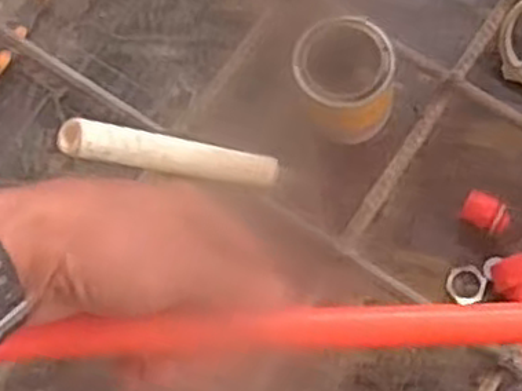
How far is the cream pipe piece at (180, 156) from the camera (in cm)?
64.9
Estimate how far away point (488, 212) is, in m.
0.773
